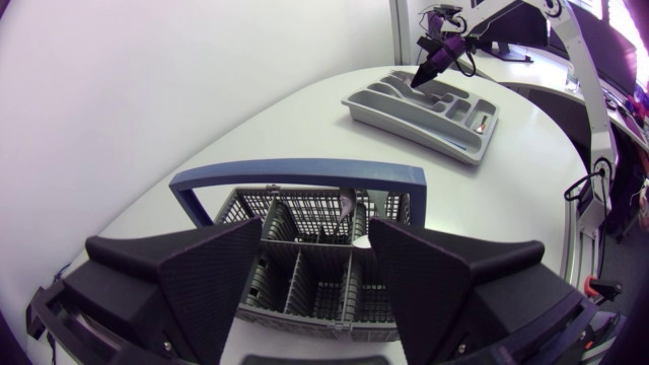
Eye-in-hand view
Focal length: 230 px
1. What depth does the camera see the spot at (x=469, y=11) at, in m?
0.362 m
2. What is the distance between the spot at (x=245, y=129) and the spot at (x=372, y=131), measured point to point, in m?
0.373 m
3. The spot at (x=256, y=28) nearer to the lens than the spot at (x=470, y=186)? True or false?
false
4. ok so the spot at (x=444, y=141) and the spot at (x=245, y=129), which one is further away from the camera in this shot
the spot at (x=245, y=129)
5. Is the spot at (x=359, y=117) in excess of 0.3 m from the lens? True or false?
true
